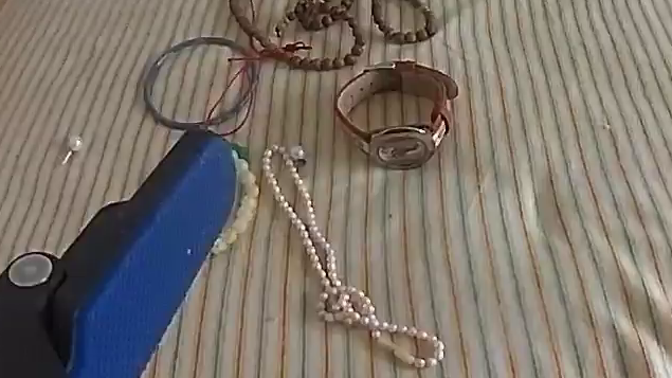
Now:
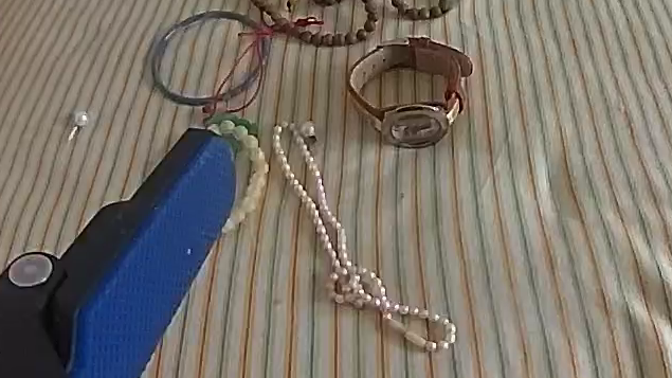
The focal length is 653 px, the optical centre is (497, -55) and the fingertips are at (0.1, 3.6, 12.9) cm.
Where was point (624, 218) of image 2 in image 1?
[610, 236]
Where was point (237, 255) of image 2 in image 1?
[229, 274]
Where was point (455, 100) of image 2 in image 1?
[441, 122]
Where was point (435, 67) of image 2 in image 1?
[421, 89]
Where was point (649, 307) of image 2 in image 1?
[635, 323]
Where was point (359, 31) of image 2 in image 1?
[346, 55]
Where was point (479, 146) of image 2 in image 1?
[466, 167]
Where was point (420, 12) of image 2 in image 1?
[407, 35]
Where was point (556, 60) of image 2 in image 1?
[541, 81]
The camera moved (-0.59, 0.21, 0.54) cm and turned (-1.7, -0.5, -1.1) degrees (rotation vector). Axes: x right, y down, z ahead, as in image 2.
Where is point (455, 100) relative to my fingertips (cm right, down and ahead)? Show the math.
Match in image 1: (441, 122)
Lens distortion: small
With the camera's turn undone = (441, 122) rotated by (1.7, 0.5, 1.1) degrees = (444, 100)
Disparity in x = 444 − 455 = -11 px
Pixels from centre = 444 − 497 = -53 px
Depth = (focal length × move right − pixels from centre × move ahead) ÷ disparity = (653 × (-0.59) − (-53) × 0.54) ÷ (-11) = (-385.27 − (-28.62)) ÷ (-11) = -356.65 ÷ (-11) = 32.4 cm
Right of the camera = (x − centre x) × depth ÷ focal length = (455 − 497) × 32.4 ÷ 653 = -2.1 cm
Down from the camera = (y − centre y) × depth ÷ focal length = (100 − (-55)) × 32.4 ÷ 653 = 7.7 cm
Offset = (right, down, depth) − fingertips = (-2.1, 7.7, 32.4) − (0.1, 3.6, 12.9) = (-2.2, 4.1, 19.5) cm
Between the fingers? no
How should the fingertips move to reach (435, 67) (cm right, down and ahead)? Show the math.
Match in image 1: (421, 89)
Lens distortion: small
With the camera's turn undone = (421, 89) rotated by (1.7, 0.5, 1.1) degrees = (425, 67)
Disparity in x = 425 − 435 = -10 px
Pixels from centre = 425 − 497 = -72 px
Depth = (focal length × move right − pixels from centre × move ahead) ÷ disparity = (653 × (-0.59) − (-72) × 0.54) ÷ (-10) = (-385.27 − (-38.88)) ÷ (-10) = -346.39 ÷ (-10) = 34.6 cm
Right of the camera = (x − centre x) × depth ÷ focal length = (435 − 497) × 34.6 ÷ 653 = -3.3 cm
Down from the camera = (y − centre y) × depth ÷ focal length = (67 − (-55)) × 34.6 ÷ 653 = 6.5 cm
Offset = (right, down, depth) − fingertips = (-3.3, 6.5, 34.6) − (0.1, 3.6, 12.9) = (-3.4, 2.9, 21.7) cm
Between the fingers? no
